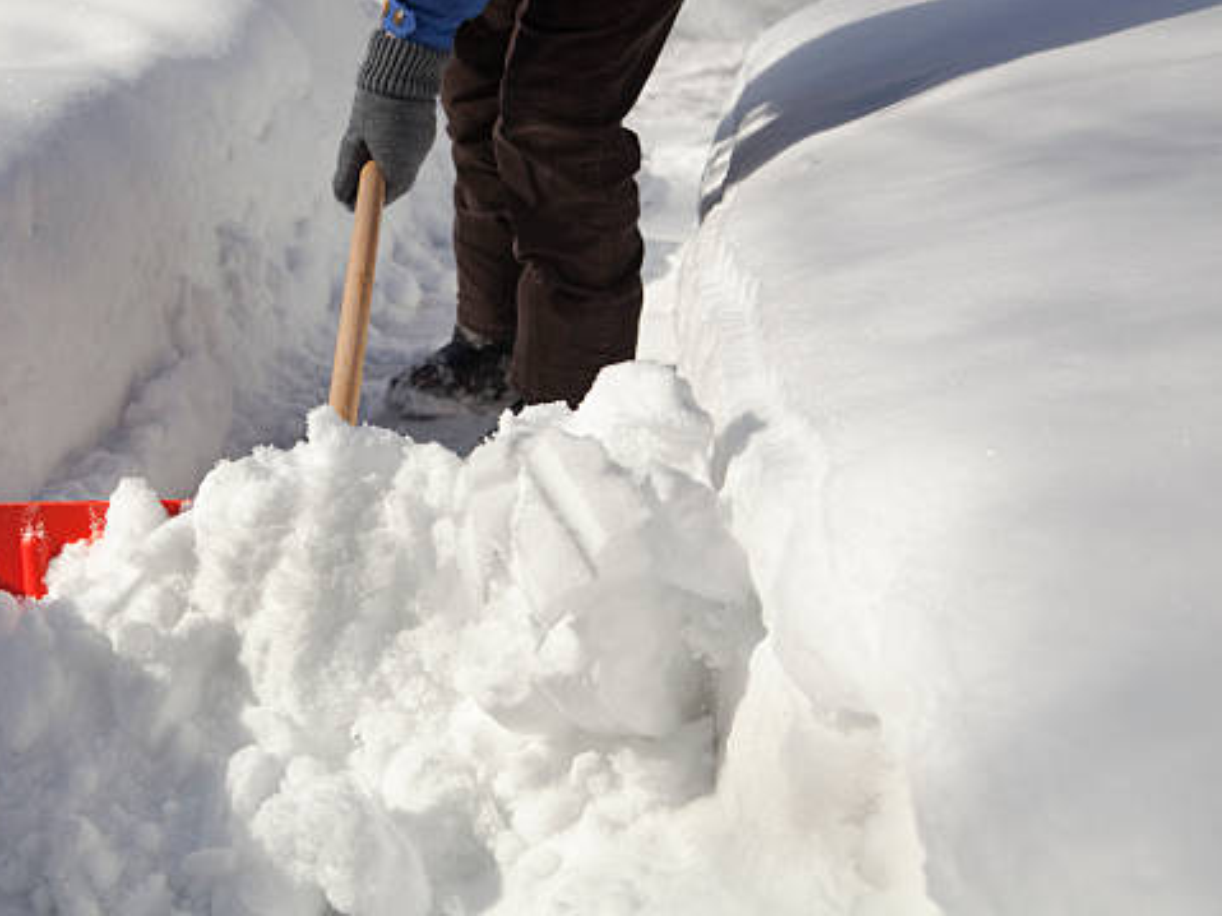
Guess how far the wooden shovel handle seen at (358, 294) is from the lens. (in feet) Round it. Depth: 9 feet.
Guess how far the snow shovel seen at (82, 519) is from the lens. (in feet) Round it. Depth: 8 feet.
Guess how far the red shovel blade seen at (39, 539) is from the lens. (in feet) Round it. Depth: 8 feet.
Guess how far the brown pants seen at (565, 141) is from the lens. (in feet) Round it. Depth: 10 feet.
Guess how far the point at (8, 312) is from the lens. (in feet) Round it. Depth: 9 feet.
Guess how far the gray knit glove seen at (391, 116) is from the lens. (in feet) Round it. Depth: 9 feet.
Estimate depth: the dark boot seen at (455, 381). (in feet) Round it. Roughly 11 feet.
